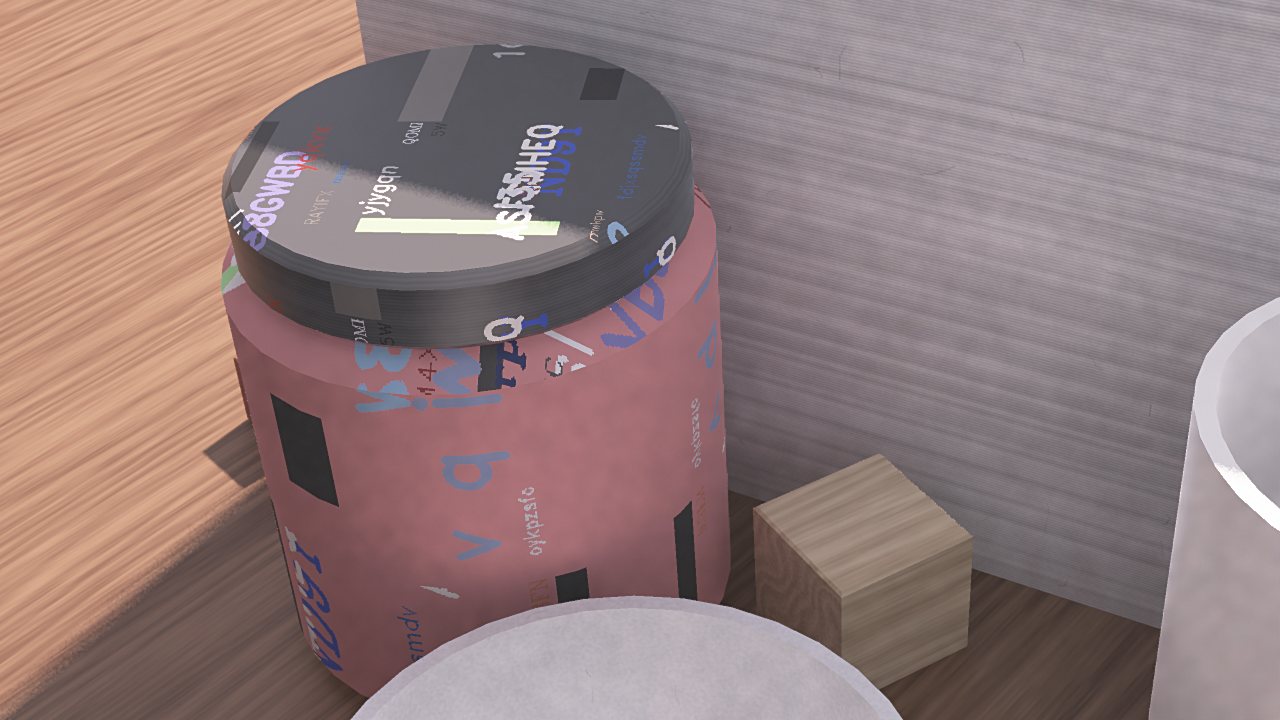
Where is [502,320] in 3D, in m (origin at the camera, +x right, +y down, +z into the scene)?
(-0.022, -0.006, 0.300)

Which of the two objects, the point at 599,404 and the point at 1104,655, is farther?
the point at 1104,655

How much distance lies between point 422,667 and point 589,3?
12.7cm

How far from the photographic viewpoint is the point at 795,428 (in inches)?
15.24

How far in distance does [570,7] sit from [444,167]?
0.171 feet

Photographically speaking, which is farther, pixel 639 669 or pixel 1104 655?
pixel 1104 655

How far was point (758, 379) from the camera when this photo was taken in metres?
0.385

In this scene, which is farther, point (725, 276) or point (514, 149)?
point (725, 276)

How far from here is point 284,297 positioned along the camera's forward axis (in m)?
0.309

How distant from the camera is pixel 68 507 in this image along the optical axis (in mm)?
417

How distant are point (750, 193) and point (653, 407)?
57 millimetres

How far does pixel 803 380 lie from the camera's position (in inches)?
14.90

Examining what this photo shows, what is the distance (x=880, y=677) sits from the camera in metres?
0.355

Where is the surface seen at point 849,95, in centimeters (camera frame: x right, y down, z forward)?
(3.7, -4.7, 33.5)

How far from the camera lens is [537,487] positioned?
0.317 m

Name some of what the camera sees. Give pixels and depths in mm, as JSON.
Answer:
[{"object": "jar", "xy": [478, 346], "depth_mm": 305}]

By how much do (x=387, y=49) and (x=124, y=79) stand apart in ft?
0.733

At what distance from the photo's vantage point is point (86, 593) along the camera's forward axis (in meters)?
0.394
